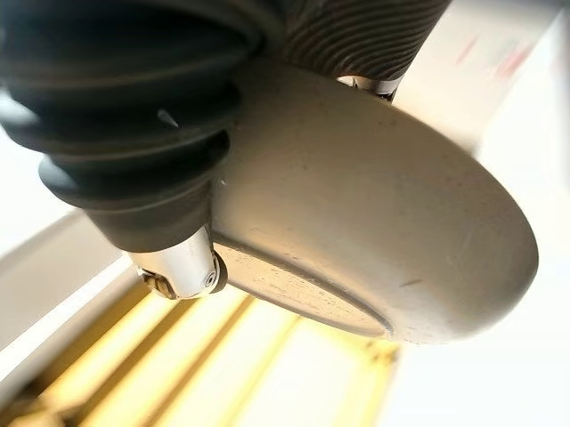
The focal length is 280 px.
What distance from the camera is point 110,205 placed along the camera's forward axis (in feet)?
0.232

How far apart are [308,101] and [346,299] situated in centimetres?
7.1

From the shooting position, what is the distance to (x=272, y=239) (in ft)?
0.306

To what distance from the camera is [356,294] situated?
10.0 centimetres

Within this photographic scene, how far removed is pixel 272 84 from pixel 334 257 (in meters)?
0.053

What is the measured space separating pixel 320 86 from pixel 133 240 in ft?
0.234

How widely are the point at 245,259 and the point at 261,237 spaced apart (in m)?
0.033

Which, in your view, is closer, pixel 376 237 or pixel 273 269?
pixel 376 237

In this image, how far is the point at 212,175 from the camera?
0.080m

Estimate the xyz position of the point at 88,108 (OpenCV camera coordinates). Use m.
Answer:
(-0.035, -0.023, 0.055)

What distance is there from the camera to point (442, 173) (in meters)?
0.074

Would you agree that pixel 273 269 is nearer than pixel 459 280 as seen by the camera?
No

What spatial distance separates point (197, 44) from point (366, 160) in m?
0.047

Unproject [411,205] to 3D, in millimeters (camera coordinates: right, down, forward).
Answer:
(39, -6, 78)

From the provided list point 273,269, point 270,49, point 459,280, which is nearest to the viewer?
point 270,49

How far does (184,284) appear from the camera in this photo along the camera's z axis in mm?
119

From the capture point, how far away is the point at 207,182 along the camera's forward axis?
0.084m

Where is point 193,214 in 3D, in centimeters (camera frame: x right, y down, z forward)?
(-2.4, -0.4, 8.8)

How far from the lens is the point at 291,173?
0.078 m

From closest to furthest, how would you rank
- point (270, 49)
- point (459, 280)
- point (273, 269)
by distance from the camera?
point (270, 49)
point (459, 280)
point (273, 269)

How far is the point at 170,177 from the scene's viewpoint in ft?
0.229

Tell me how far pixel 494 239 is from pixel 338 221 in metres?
0.048

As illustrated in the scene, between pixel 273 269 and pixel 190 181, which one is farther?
pixel 273 269
